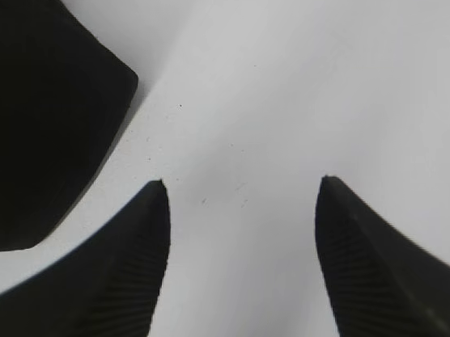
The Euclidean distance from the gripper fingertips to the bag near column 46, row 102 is 13.6 cm.
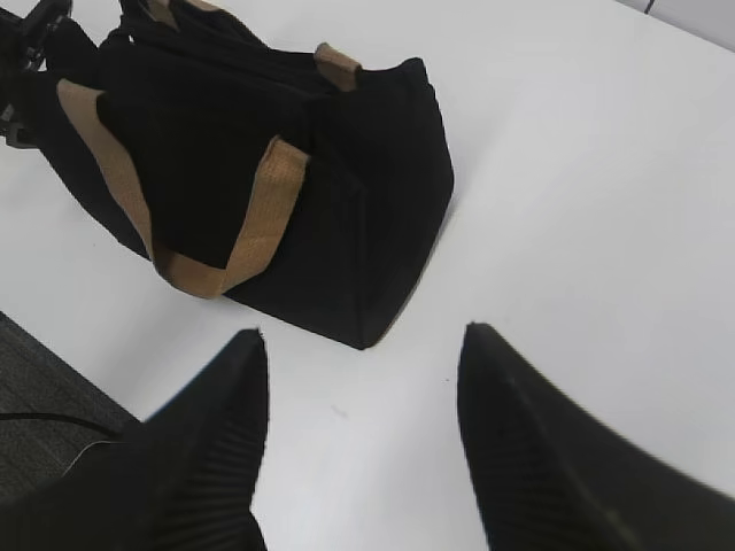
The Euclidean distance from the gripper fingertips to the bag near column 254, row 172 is 20.9 cm.
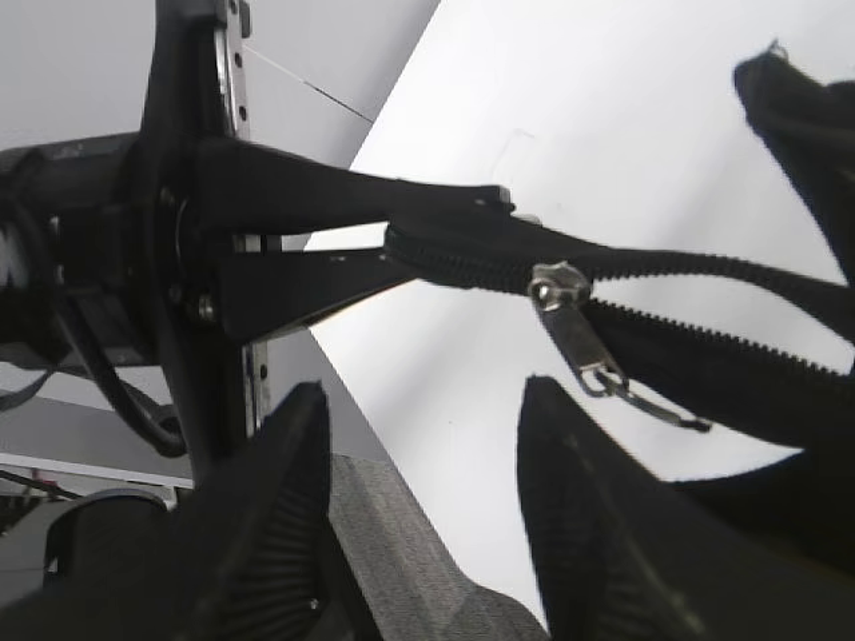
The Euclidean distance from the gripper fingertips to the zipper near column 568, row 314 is 3.6 cm.
